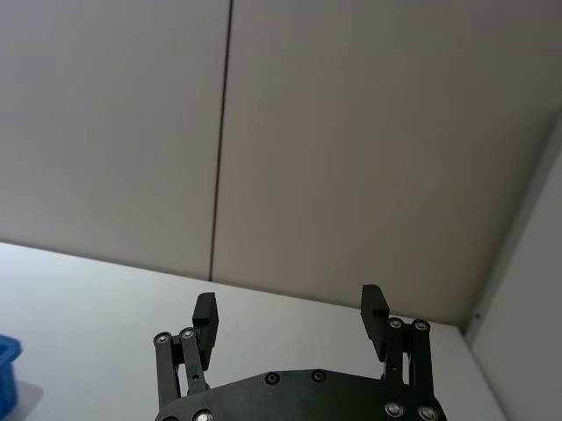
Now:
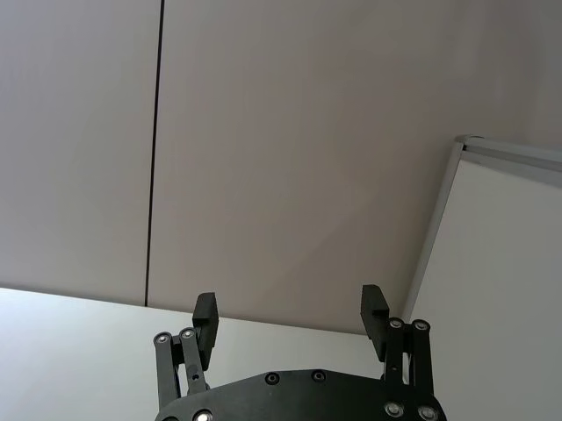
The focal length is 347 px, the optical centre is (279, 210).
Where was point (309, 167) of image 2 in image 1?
[387, 144]
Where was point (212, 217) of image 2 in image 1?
[280, 195]
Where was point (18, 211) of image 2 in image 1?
[95, 186]
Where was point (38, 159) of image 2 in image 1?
[112, 134]
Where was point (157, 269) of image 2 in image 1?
[224, 246]
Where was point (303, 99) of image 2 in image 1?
[385, 68]
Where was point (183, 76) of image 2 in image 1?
[255, 46]
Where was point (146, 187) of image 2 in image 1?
[215, 163]
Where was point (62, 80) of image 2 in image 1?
[135, 54]
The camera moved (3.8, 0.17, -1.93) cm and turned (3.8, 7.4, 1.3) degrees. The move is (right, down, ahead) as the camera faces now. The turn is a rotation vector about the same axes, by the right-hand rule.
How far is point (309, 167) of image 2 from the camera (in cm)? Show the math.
In image 1: (387, 144)
Lens distortion: small
Without the rotation = (387, 144) rotated by (-3.8, -7.4, -1.3) degrees = (337, 167)
Parallax in x = 337 − 309 = 28 px
Pixels from centre = 337 − 279 = 58 px
Depth = (focal length × move right − pixels from centre × move ahead) / parallax = (347 × 3.8 − 58 × (-1.93)) / 28 = (1318.6 − (-111.94)) / 28 = 1430.54 / 28 = 51.1 cm
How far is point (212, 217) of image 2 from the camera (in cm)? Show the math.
In image 1: (280, 195)
Lens distortion: small
Without the rotation = (280, 195) rotated by (-3.8, -7.4, -1.3) degrees = (235, 219)
Parallax in x = 235 − 212 = 23 px
Pixels from centre = 235 − 279 = -44 px
Depth = (focal length × move right − pixels from centre × move ahead) / parallax = (347 × 3.8 − (-44) × (-1.93)) / 23 = (1318.6 − 84.92) / 23 = 1233.68 / 23 = 53.6 cm
